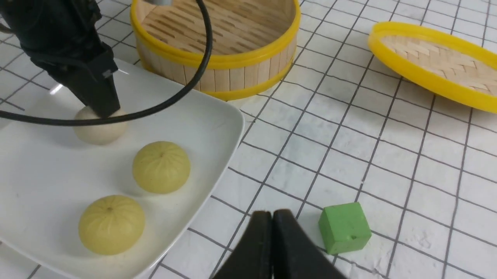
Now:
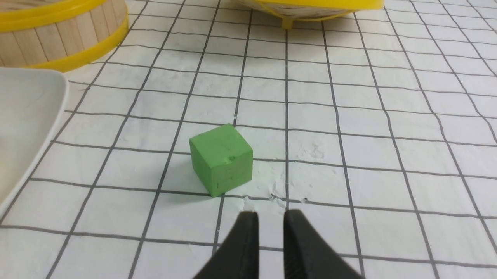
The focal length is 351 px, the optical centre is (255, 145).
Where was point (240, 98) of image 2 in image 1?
[372, 163]
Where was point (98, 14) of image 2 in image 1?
[275, 59]
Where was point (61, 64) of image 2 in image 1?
[238, 94]
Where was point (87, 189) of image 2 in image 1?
[242, 215]
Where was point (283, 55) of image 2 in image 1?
[423, 125]
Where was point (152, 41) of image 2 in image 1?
[309, 81]
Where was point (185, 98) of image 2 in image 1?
[325, 150]
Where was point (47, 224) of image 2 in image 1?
[214, 234]
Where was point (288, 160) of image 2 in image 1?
[397, 241]
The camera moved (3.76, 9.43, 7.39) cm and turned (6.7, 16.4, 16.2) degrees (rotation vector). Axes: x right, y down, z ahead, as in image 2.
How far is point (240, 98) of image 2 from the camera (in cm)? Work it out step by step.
In image 1: (372, 163)
Lens distortion: small
Without the rotation = (372, 163) rotated by (-6.7, -16.4, -16.2) degrees = (275, 184)
Shift in y = 184 - 98 = 86 px
Pixels from centre = 184 - 145 = 39 px
Depth = (focal length * move down - pixels from centre * move ahead) / shift = (351 * 9.43 - 39 * 7.39) / 86 = (3309.93 - 288.21) / 86 = 3021.72 / 86 = 35.1 cm
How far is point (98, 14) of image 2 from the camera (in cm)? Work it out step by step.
In image 1: (275, 59)
Lens distortion: small
Without the rotation = (275, 59) rotated by (-6.7, -16.4, -16.2) degrees = (155, 111)
Shift in y = 111 - 14 = 97 px
Pixels from centre = 111 - 145 = -34 px
Depth = (focal length * move down - pixels from centre * move ahead) / shift = (351 * 9.43 - (-34) * 7.39) / 97 = (3309.93 - (-251.26)) / 97 = 3561.19 / 97 = 36.7 cm
